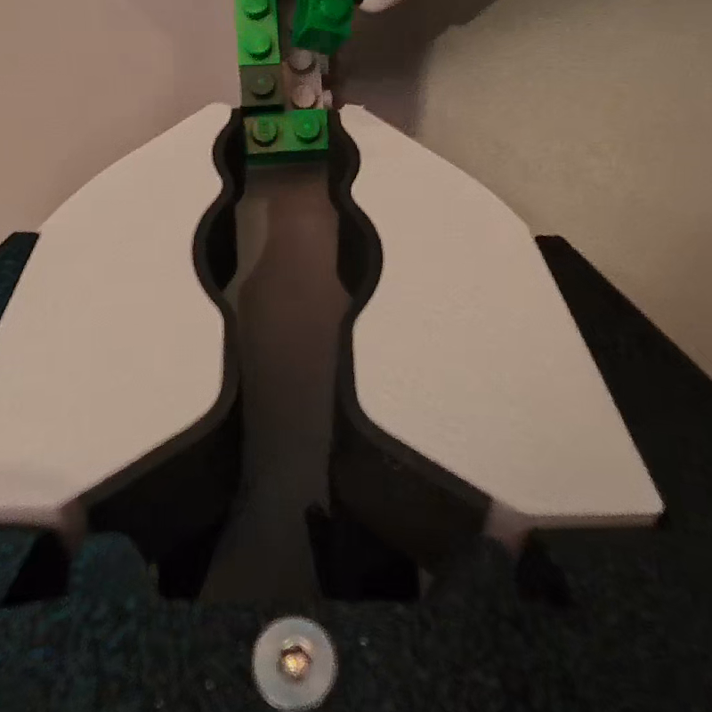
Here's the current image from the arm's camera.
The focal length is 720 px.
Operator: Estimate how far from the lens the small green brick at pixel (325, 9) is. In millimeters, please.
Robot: 111 millimeters.
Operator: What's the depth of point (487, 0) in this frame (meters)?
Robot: 0.145 meters.
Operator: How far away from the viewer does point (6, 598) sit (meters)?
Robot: 0.062 meters.
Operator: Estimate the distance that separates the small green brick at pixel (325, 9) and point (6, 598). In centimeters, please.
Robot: 9.4 centimeters.
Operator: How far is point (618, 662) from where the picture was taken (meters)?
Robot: 0.059 meters.
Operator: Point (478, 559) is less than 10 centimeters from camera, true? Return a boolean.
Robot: True
